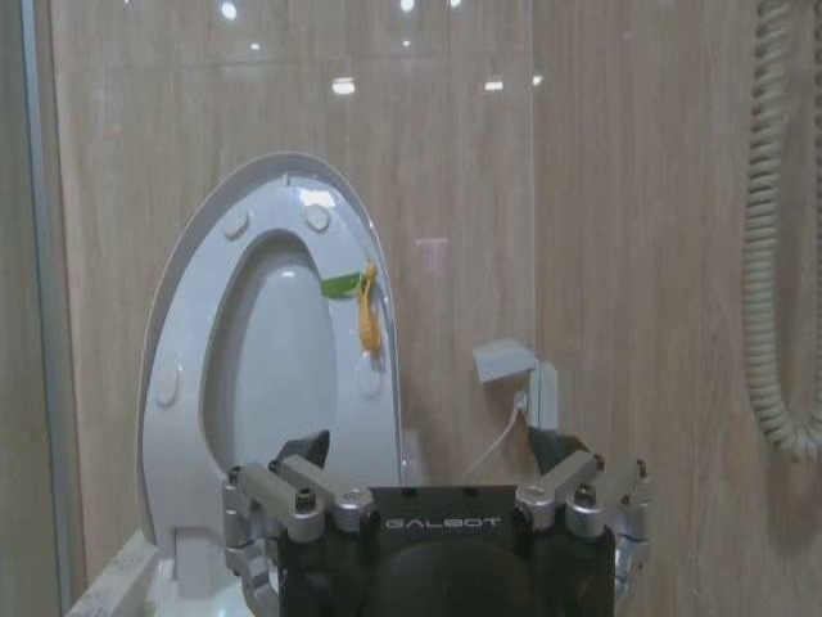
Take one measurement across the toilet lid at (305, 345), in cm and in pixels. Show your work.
Actual size ≈ 37.9 cm
Endpoints: (143, 353), (396, 342)
Size in pixels = √((396 − 143)² + (353 − 342)²) = 253 px
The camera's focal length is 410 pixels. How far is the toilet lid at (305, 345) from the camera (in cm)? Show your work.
Depth = focal length × actual size ÷ size in pixels = 410 × 37.9 ÷ 253 = 61.4 cm
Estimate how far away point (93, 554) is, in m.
0.962
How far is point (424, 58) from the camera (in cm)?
91.7
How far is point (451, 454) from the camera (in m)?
0.969
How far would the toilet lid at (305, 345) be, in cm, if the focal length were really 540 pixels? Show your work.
Depth = focal length × actual size ÷ size in pixels = 540 × 37.9 ÷ 253 = 80.9 cm
